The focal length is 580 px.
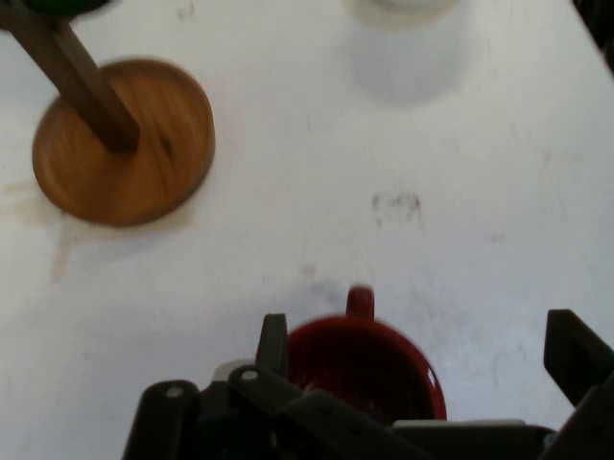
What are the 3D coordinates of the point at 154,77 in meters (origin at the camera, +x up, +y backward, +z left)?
(0.129, -0.492, 0.128)

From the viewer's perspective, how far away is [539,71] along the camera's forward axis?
45.2cm

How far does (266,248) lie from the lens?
42.6 centimetres

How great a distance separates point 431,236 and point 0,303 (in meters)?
0.324

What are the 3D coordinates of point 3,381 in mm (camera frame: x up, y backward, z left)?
(-108, -415, 215)

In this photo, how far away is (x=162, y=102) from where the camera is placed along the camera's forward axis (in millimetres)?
481

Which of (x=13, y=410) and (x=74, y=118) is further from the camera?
(x=74, y=118)

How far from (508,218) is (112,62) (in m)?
0.349

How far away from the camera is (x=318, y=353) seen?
0.345m

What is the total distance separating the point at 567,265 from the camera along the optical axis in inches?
15.25

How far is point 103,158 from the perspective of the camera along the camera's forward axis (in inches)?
18.33

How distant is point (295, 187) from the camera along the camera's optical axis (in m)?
0.443

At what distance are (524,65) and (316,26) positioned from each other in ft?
0.575

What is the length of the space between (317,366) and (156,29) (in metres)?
0.349

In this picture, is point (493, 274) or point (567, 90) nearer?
point (493, 274)

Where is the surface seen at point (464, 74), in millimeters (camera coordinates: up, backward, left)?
(123, -461, -124)

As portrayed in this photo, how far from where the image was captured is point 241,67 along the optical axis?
50.0 centimetres

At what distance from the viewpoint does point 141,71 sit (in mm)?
495

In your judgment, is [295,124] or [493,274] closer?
[493,274]

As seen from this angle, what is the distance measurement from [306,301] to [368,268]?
4.9 centimetres

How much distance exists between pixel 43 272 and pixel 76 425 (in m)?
0.121
